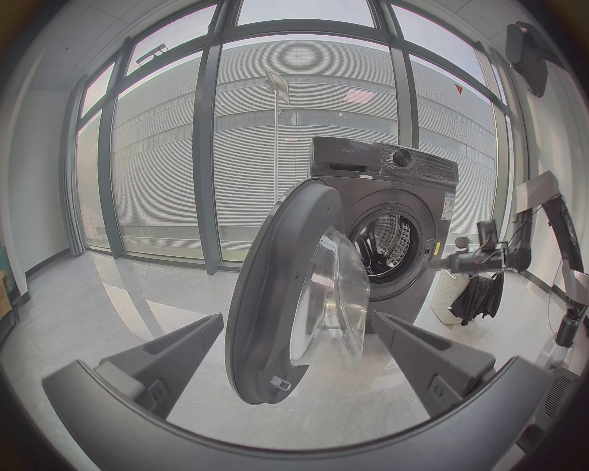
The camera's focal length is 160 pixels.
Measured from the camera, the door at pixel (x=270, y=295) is 15 cm away.
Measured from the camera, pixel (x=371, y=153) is 42 cm away.
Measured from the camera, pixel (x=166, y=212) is 119 cm away.
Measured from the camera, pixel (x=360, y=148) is 42 cm away.
